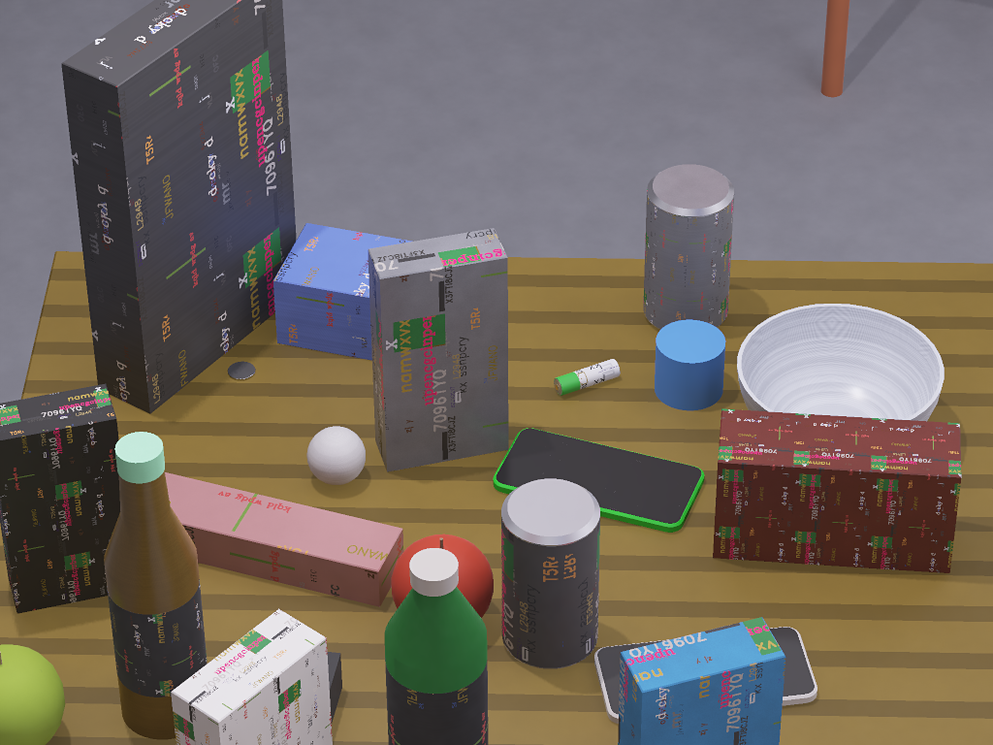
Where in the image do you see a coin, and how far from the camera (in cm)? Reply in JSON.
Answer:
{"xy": [240, 371], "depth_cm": 234.9}

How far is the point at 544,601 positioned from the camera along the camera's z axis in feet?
6.744

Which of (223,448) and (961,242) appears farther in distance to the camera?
(961,242)

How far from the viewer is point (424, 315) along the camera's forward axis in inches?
85.71

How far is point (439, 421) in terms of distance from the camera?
7.356ft

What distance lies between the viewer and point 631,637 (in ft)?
6.968

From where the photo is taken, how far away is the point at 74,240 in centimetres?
371.2

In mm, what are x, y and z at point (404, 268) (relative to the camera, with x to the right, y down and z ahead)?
(-64, -73, 2155)

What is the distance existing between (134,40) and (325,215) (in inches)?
62.15

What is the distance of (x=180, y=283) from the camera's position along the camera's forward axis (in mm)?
2281

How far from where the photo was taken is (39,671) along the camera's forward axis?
6.597ft

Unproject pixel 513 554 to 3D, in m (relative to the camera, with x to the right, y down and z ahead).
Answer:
(0.011, 0.121, 2.043)

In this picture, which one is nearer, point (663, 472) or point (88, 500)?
point (88, 500)

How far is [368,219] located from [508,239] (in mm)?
174

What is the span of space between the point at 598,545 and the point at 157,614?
11.80 inches

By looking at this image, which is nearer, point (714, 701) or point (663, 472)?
point (714, 701)

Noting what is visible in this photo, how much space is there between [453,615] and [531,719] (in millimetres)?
190

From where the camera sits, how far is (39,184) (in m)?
3.801
